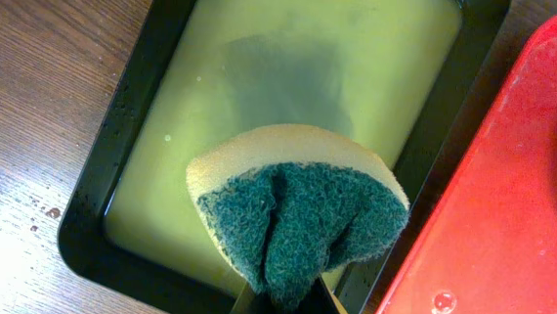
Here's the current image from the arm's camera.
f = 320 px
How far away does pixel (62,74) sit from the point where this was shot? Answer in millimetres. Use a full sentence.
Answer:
From the viewpoint of this photo, pixel (62,74) is 224 millimetres away.
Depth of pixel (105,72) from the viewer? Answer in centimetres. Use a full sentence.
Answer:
From the lens, pixel (105,72) is about 22.4 centimetres away.
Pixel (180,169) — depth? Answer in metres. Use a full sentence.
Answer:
Pixel (180,169) appears at a camera distance of 0.225 metres.
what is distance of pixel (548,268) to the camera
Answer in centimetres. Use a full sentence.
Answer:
Pixel (548,268) appears at a camera distance of 22.7 centimetres.
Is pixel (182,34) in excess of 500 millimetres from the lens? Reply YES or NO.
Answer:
NO
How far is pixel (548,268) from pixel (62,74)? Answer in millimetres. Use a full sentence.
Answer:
The segment joining pixel (548,268) and pixel (62,74) has a length of 379 millimetres.
